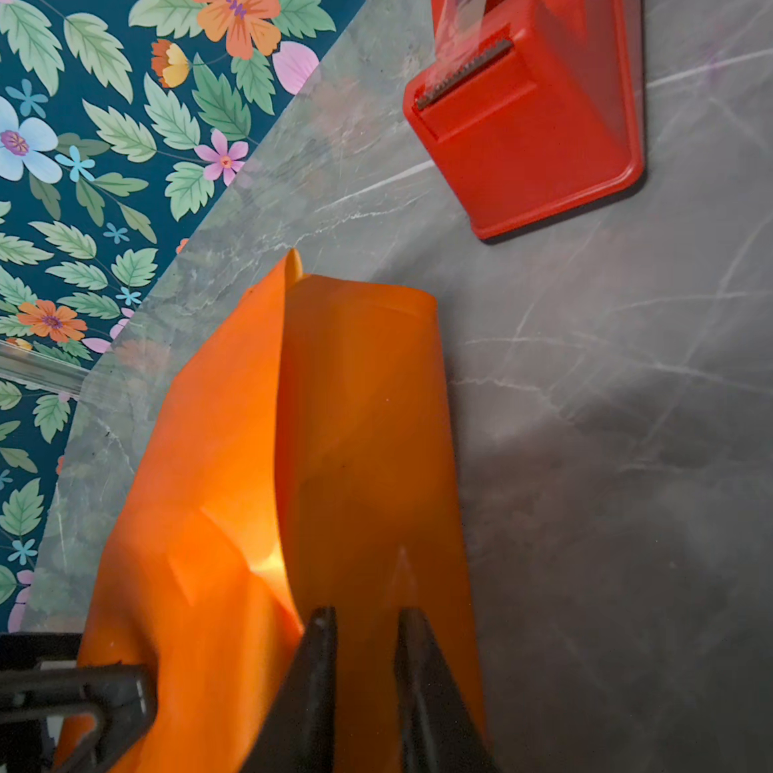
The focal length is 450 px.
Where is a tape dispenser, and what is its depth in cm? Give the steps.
Location: (538, 113)
Endpoints: (404, 114), (644, 114)
Span in pixels = 644 - 404 = 240 px
Physical span ≈ 7.5 cm
Depth = focal length · physical span / span in pixels = 450 · 7.5 / 240 = 14.1 cm
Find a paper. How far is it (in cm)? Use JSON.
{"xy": [336, 438], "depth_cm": 11.7}
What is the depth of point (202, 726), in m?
0.104
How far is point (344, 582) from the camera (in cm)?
10.5
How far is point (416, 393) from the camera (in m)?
0.141
